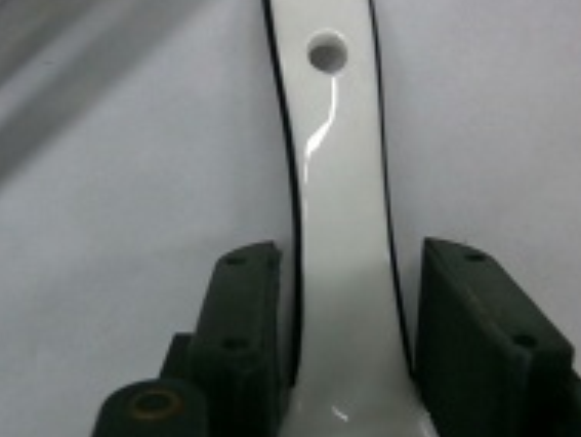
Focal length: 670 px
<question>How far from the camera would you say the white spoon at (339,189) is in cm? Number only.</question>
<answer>9.6</answer>
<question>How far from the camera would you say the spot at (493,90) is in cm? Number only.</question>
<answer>11.5</answer>
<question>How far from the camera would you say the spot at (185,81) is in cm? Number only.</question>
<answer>11.1</answer>
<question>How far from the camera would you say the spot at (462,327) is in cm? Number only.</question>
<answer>7.8</answer>
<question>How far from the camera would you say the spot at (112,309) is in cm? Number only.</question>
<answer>10.7</answer>
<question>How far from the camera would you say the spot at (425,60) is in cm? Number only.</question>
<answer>11.5</answer>
